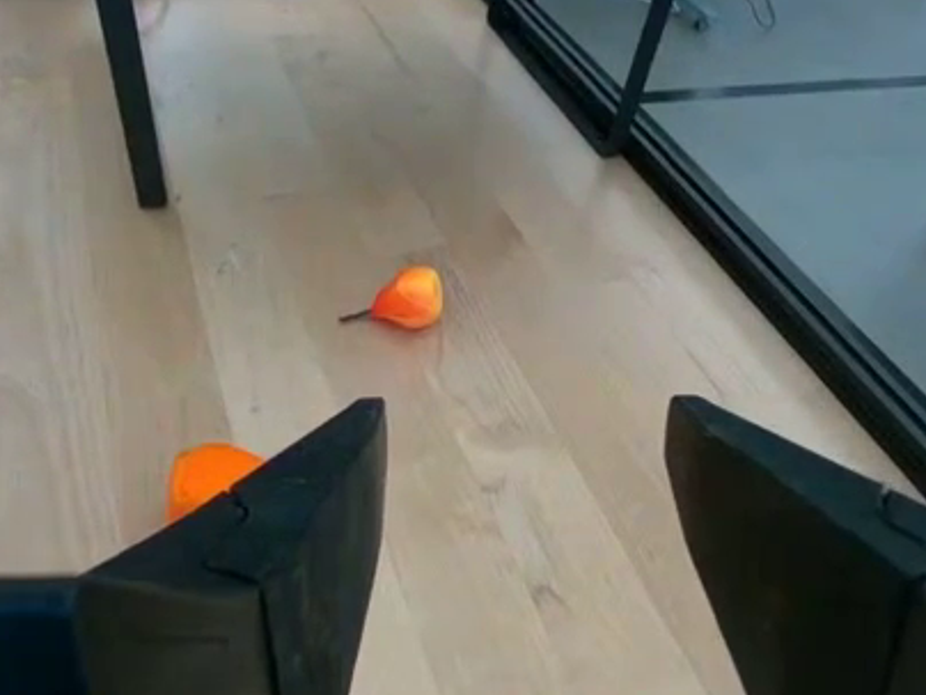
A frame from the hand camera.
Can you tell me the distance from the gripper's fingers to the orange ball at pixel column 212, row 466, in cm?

19.3

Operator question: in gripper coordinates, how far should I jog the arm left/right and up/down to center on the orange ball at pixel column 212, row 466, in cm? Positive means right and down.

(-9.9, 9.6)

